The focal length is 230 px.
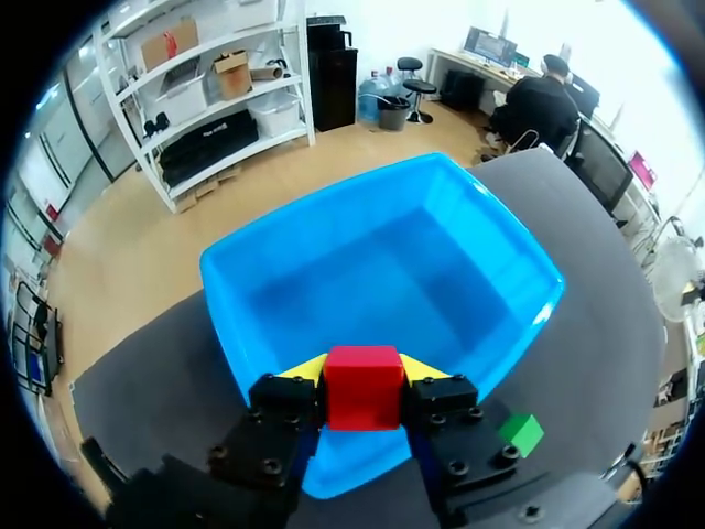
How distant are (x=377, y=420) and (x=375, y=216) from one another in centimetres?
16.8

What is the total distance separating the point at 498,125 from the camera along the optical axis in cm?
121.0

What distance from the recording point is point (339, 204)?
0.557 feet

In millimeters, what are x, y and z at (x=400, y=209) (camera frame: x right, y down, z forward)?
(37, -59, 223)

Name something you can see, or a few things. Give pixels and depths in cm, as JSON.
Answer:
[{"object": "red cube", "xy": [364, 386], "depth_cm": 8.6}]

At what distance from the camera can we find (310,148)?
144.7cm

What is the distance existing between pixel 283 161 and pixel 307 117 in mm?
348

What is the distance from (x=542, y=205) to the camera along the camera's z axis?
0.283m

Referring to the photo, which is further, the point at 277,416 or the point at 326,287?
the point at 326,287

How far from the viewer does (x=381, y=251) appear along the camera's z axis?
0.217 m

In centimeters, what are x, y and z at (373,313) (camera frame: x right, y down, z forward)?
(0.9, 3.6, 18.9)

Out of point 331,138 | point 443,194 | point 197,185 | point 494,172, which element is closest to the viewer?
point 443,194

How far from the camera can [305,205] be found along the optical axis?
15.2cm

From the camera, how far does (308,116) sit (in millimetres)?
1277

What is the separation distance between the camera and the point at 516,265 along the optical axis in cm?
17.1

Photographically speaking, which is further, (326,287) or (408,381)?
(326,287)

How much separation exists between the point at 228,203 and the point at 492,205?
140.5cm

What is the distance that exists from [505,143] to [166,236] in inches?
104.16
